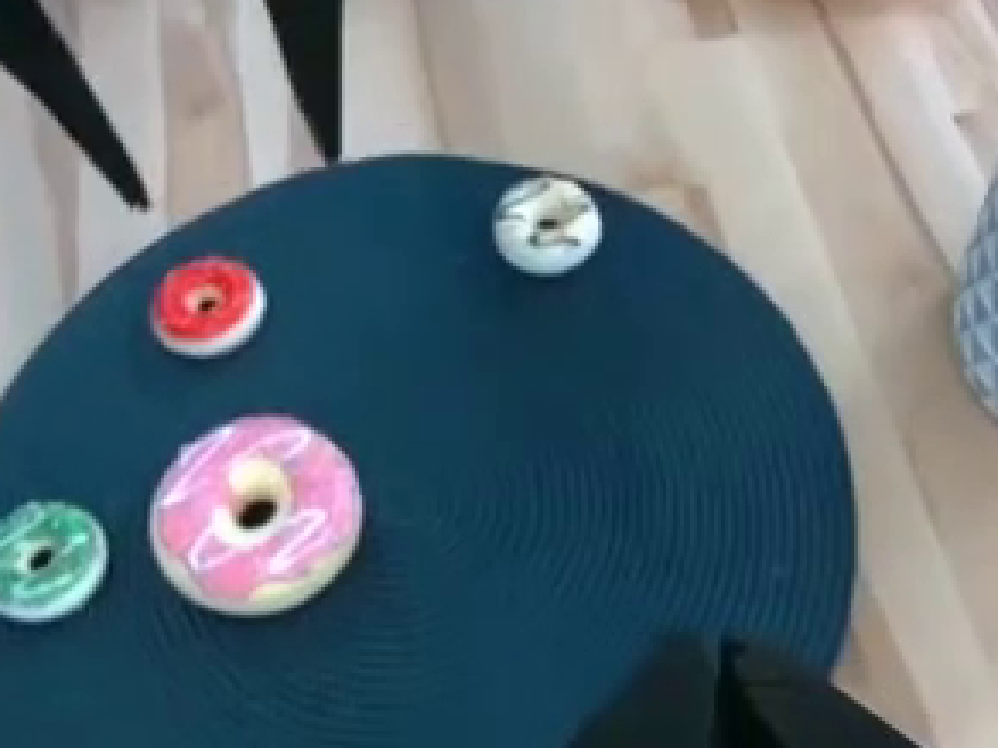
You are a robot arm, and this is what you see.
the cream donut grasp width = 49 mm
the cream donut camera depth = 510 mm
